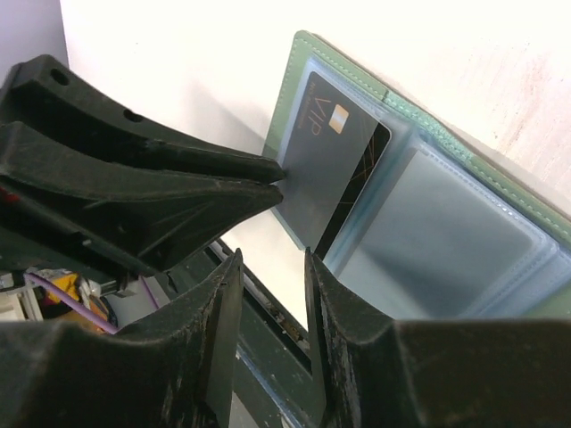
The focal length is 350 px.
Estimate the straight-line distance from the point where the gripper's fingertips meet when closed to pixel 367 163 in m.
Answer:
0.058

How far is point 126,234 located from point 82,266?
0.025 m

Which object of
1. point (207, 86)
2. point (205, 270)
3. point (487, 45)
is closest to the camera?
point (487, 45)

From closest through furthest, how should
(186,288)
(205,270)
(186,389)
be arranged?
1. (186,389)
2. (205,270)
3. (186,288)

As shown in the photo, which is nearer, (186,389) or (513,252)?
(186,389)

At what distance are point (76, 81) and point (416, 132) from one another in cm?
14.8

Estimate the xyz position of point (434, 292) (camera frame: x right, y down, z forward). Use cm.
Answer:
(6.1, 3.2, 14.4)

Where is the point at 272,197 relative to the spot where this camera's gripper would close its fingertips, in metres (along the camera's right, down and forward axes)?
(-0.002, -0.030, 0.039)

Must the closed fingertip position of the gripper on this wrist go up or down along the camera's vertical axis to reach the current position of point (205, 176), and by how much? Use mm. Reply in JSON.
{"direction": "up", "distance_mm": 39}

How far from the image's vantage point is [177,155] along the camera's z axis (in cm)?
17.2

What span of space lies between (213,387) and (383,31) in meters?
0.141

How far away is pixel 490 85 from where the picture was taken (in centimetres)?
11.7

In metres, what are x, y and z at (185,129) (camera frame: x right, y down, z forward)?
(-0.084, -0.071, 0.286)

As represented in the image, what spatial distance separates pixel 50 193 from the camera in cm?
13.6

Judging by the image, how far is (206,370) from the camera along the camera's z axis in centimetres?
8.3

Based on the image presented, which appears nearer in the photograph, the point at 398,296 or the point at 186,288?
the point at 398,296

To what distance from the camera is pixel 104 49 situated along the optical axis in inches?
14.71

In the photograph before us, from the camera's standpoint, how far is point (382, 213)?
0.152 meters

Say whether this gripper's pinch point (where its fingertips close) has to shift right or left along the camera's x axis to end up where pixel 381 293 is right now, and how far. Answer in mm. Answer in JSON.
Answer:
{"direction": "right", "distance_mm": 50}

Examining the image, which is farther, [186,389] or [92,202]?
[92,202]

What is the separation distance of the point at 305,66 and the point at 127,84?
0.838 ft

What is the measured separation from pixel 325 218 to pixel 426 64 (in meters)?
0.083

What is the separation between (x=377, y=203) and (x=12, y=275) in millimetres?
183

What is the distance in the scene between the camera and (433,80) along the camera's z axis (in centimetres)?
13.1

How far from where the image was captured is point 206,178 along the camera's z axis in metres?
0.169

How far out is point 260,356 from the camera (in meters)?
0.294

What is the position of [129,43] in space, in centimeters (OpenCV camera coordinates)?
(-14.7, -16.0, 32.1)
